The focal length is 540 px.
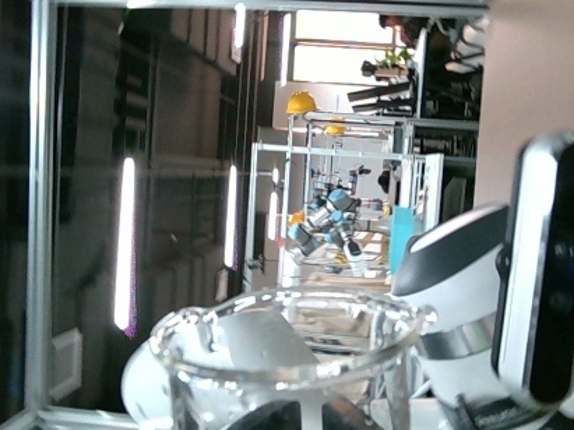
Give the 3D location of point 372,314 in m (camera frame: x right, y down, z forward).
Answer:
(0.021, 0.025, 0.132)

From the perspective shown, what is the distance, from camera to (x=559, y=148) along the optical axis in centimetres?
16.0

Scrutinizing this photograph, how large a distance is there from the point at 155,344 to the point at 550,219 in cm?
12.2

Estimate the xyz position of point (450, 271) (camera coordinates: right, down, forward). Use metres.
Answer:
(0.077, 0.027, 0.250)

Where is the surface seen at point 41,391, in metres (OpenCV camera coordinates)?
(-0.658, 0.477, 1.544)

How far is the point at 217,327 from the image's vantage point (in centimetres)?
13.3

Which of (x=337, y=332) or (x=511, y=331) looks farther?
(x=511, y=331)

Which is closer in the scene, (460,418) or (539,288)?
(539,288)

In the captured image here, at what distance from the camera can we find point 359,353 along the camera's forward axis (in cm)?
10.6

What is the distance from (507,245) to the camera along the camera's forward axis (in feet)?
0.610

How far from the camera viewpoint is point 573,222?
0.530 ft

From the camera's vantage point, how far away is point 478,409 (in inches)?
10.10

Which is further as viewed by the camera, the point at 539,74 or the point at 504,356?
the point at 539,74

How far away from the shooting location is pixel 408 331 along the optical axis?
0.368 feet

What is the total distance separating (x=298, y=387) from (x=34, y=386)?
1638mm

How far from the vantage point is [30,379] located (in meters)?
1.532

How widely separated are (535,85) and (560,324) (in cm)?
81.5

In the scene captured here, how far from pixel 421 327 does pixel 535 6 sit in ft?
3.162

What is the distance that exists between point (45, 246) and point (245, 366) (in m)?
1.507

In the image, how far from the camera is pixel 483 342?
24.5cm

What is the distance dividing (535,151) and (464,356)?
0.121 m

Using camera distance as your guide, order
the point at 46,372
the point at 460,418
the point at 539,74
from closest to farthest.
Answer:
the point at 460,418 → the point at 539,74 → the point at 46,372

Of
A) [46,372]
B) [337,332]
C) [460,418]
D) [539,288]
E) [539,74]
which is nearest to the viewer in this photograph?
[337,332]
